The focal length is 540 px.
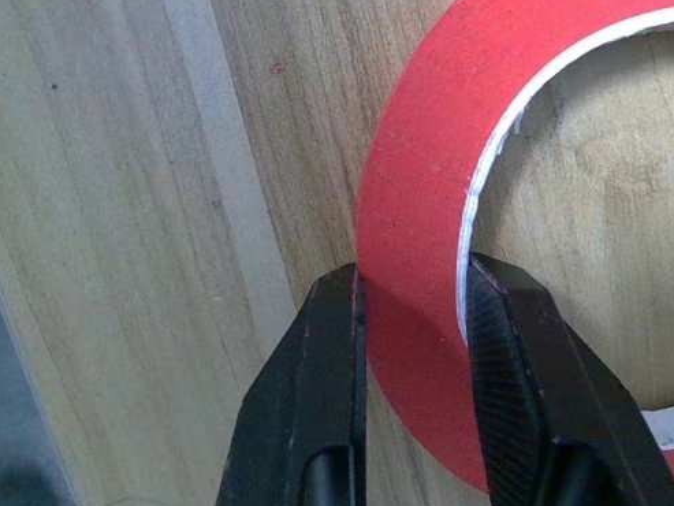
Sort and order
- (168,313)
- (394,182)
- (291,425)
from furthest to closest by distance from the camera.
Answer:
(168,313) > (394,182) > (291,425)

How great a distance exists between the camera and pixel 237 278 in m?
0.110

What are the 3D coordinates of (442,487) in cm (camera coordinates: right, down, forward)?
(2.4, 5.2, 12.1)

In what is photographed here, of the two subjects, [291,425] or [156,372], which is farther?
[156,372]

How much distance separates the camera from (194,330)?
11.3 centimetres

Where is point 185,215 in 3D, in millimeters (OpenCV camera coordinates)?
(-29, -7, 106)

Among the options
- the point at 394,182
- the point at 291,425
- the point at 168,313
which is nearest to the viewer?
the point at 291,425

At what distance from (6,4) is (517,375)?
0.345 ft

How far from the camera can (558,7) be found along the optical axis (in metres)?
0.082

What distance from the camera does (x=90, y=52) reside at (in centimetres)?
9.8

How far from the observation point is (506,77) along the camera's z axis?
84mm

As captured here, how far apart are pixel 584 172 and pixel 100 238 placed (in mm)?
95

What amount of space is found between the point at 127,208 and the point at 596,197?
9.1cm

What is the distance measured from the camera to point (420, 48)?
3.50 inches

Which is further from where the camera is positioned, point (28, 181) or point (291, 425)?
point (28, 181)

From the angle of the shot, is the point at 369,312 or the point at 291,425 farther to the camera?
the point at 369,312

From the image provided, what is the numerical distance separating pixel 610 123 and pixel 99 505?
13.4 centimetres

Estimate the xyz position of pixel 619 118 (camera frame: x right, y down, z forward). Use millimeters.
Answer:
(53, -25, 97)

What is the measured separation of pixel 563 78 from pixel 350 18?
0.133 ft

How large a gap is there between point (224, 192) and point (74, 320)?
4.1 centimetres

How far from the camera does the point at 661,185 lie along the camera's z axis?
0.102m

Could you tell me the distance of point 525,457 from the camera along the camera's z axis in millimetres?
65

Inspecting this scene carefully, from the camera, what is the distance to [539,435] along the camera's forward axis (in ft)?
0.200
